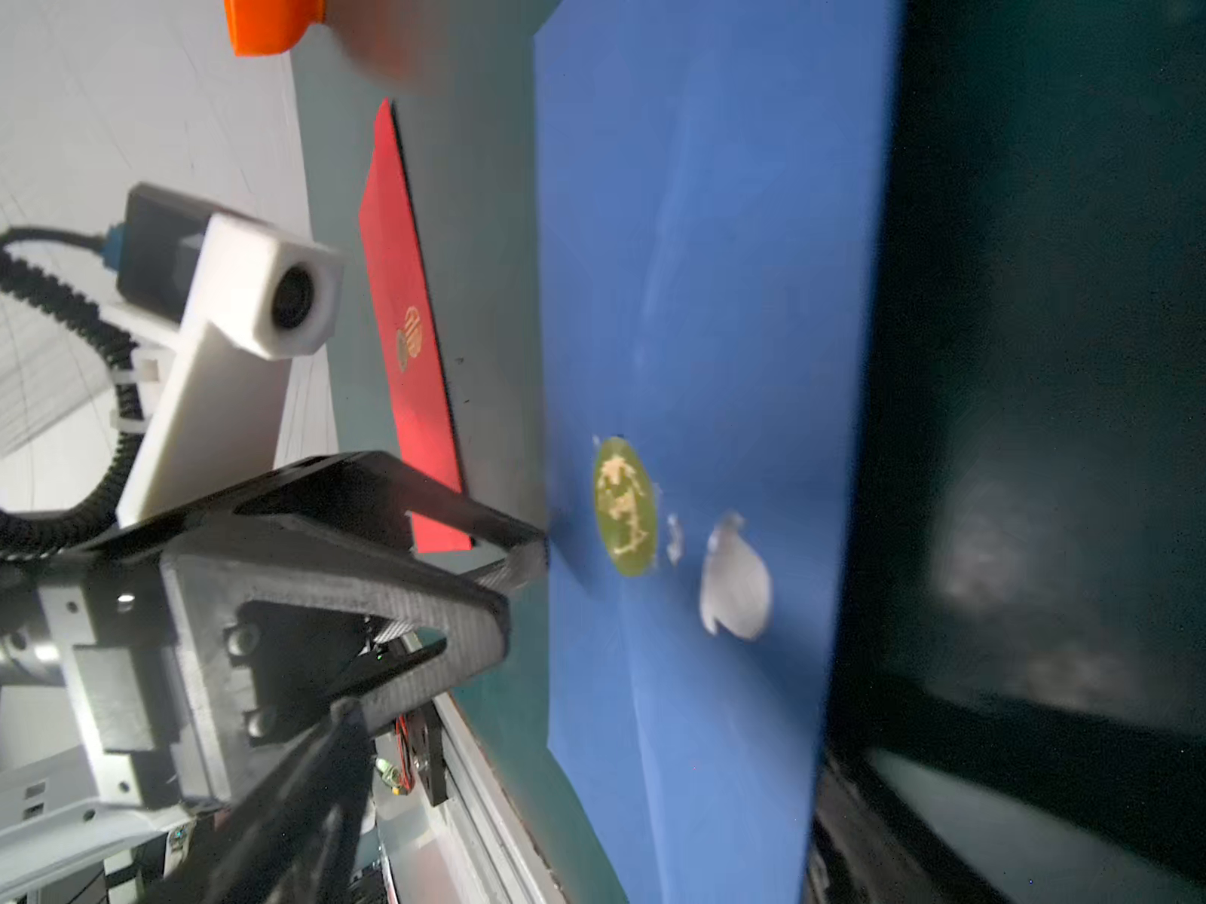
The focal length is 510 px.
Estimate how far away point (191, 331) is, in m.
0.134
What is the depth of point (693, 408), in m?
0.106
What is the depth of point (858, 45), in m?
0.071
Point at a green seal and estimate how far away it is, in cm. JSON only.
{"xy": [622, 481], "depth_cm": 13.1}
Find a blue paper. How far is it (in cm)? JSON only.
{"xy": [713, 114], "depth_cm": 9.1}
